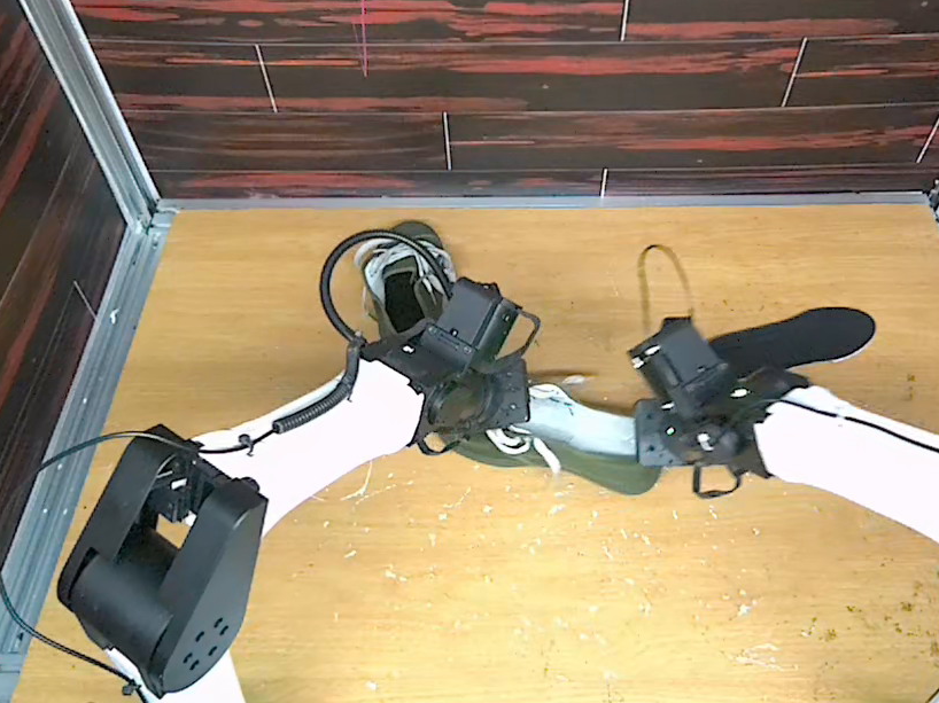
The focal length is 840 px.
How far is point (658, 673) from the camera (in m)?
0.828
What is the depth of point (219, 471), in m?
0.493
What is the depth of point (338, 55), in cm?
104.7
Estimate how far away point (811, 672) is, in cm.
82.7
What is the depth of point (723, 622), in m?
0.858
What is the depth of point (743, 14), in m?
1.017
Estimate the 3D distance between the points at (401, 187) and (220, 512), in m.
0.831
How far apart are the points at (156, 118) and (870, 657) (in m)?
1.070
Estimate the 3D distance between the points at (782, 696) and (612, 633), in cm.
17.0
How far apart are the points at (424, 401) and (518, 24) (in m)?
0.550
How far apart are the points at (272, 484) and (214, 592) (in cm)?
6.6
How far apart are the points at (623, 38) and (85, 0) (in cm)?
64.2
